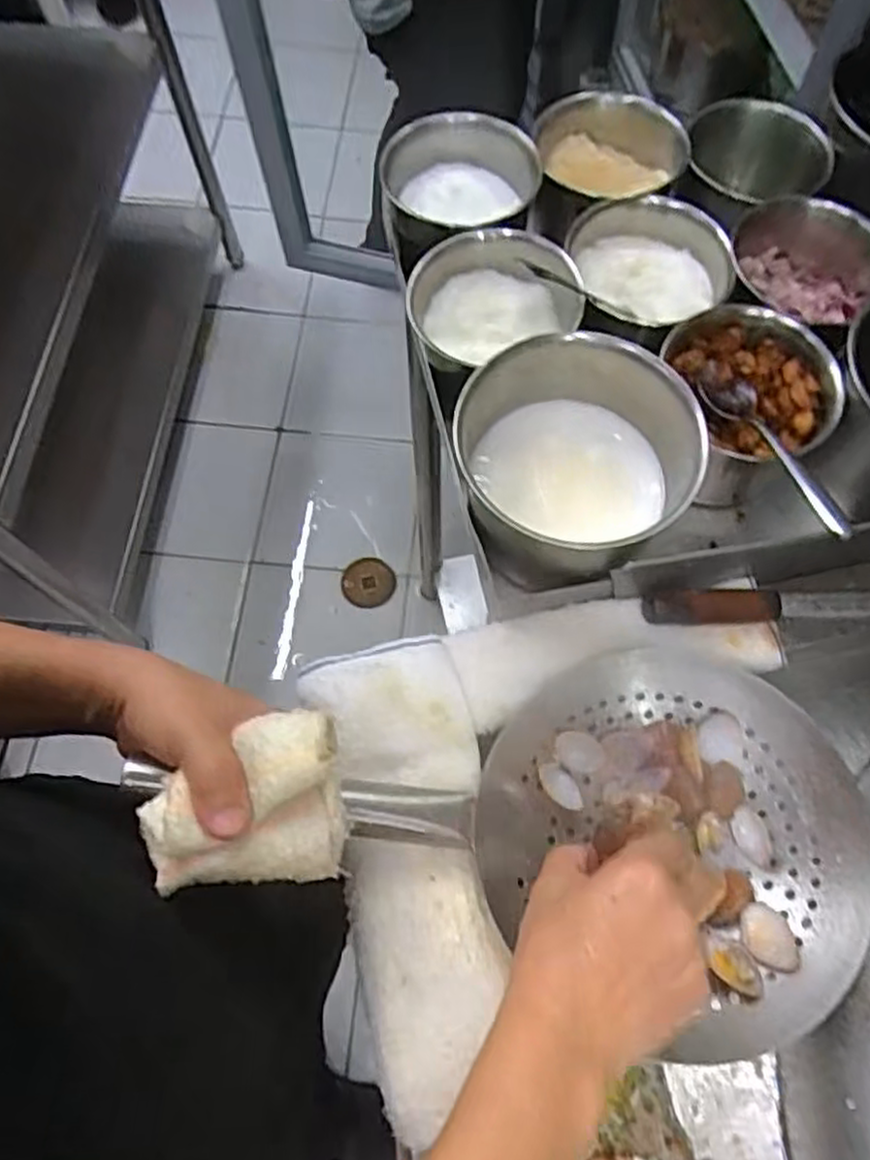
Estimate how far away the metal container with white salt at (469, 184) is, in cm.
60.6
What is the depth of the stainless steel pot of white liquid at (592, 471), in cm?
52.0
